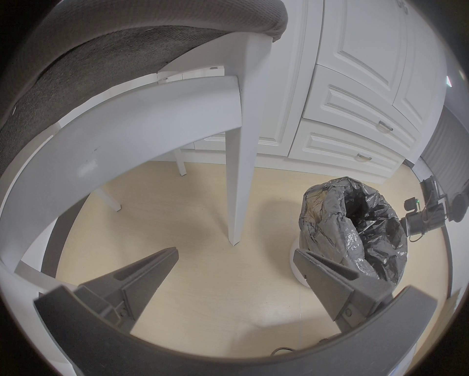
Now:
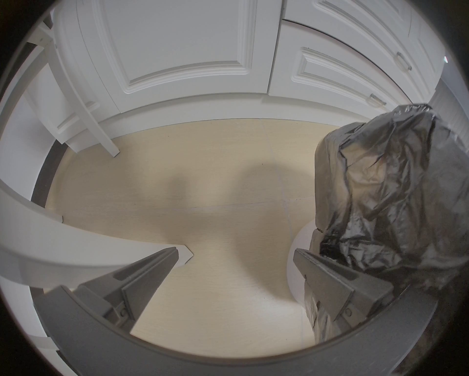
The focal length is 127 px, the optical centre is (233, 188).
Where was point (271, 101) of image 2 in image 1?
[289, 160]
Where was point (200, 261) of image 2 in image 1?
[242, 245]
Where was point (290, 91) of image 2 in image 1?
[300, 155]
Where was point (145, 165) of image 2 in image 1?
[208, 187]
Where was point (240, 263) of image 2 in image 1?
[265, 249]
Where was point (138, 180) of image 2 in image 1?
[203, 195]
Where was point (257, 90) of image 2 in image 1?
[282, 154]
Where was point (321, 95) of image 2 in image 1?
[320, 157]
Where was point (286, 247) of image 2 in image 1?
[290, 244]
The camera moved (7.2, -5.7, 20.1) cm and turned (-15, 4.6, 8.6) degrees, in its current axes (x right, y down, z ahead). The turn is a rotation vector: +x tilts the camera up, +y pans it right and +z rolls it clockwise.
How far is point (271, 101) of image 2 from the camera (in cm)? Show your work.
Same point in image 1: (289, 160)
Lens distortion: too large to triangulate
Depth ≈ 29.5 cm
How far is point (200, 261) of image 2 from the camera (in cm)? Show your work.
Same point in image 1: (242, 245)
Lens distortion: too large to triangulate
Depth ≈ 19.6 cm
